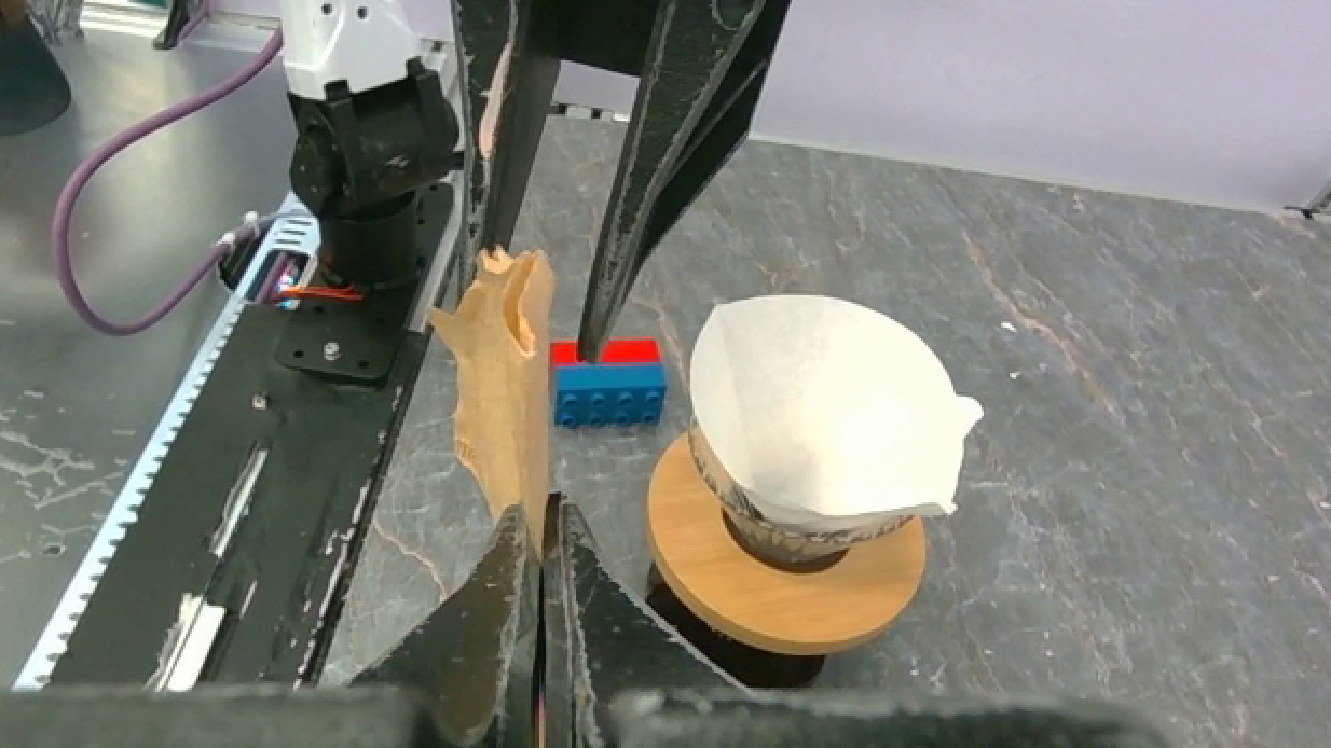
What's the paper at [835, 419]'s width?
10.1 cm
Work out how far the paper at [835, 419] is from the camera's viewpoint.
35.2 cm
